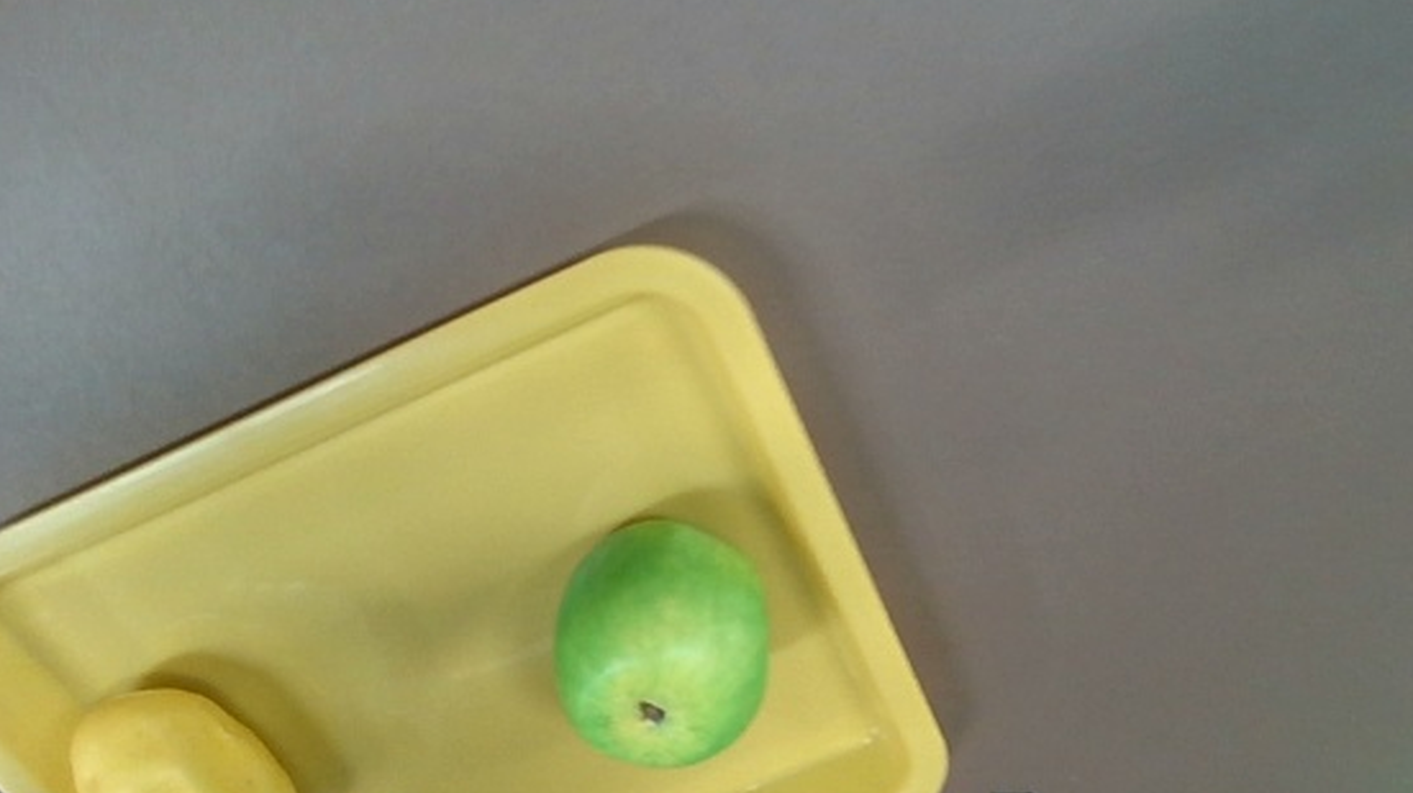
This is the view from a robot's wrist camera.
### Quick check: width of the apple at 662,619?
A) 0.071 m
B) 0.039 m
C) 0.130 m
A) 0.071 m

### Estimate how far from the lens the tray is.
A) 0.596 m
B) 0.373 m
B) 0.373 m

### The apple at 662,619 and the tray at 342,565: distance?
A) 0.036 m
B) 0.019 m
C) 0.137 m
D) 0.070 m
C) 0.137 m

